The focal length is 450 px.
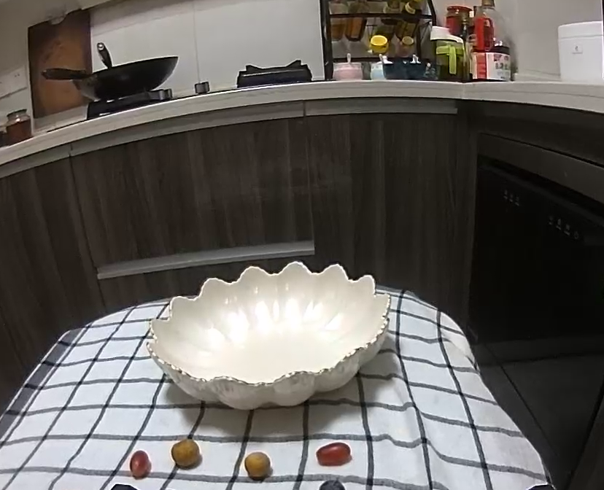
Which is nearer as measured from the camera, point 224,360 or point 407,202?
point 224,360

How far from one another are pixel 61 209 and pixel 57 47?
2.674 ft

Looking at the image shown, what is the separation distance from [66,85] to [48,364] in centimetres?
130.8

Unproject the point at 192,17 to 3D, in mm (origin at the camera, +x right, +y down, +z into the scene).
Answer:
(-393, -839, 1440)

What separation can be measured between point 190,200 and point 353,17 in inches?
30.32

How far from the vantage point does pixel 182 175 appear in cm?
106.4

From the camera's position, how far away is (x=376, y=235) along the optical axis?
44.01 inches

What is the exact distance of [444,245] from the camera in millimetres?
1126

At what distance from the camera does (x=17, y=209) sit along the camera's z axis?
106.7 cm

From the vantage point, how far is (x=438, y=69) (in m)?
1.109

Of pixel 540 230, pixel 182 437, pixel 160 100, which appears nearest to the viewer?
pixel 182 437

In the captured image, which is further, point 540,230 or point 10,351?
point 10,351

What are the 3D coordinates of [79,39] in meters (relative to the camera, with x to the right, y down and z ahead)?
(-0.823, -0.819, 1.422)

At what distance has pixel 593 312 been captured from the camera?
0.559m

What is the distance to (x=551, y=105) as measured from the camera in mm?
595

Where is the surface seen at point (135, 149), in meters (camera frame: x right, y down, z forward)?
(-0.404, -0.249, 1.039)

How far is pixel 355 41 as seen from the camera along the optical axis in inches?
55.92

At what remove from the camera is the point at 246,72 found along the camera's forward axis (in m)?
1.197

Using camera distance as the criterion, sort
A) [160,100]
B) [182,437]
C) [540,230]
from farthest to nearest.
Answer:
[160,100] → [540,230] → [182,437]

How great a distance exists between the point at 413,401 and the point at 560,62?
3.294ft

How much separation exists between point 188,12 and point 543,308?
4.768 feet

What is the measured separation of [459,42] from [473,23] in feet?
0.278

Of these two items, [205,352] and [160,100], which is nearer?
[205,352]
